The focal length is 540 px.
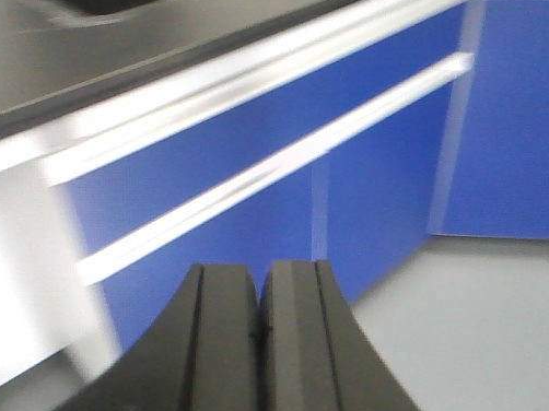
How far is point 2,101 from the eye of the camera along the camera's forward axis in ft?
1.501

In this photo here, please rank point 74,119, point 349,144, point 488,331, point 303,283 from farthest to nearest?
point 488,331, point 349,144, point 74,119, point 303,283

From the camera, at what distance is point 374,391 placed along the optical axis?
81mm

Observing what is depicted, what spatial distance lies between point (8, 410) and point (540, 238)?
4.070 feet

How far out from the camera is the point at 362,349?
0.302ft

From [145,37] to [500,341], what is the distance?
96.8cm

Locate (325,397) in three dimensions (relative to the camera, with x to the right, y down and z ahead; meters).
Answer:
(0.007, 0.028, 0.081)

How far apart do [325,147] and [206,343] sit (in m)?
0.756

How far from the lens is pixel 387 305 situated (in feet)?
4.111

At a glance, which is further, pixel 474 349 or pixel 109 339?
pixel 474 349

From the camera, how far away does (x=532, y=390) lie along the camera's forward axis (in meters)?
1.086

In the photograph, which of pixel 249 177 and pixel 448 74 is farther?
pixel 448 74

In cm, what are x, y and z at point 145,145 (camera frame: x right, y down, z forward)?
(-13.8, -6.4, 57.1)

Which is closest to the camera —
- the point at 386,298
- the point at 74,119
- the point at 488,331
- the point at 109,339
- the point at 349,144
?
the point at 74,119

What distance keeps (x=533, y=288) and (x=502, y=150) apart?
1.081ft

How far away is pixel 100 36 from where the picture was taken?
0.553 m

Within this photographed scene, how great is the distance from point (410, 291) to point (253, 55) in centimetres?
82.7

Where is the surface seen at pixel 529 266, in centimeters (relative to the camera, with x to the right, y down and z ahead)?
(59.4, 13.9, 129.6)

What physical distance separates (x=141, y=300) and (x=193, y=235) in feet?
0.344

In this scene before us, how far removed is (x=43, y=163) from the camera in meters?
0.510

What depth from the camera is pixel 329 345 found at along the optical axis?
3.65 inches

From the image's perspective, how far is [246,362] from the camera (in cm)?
9.1

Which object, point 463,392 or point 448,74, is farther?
point 463,392
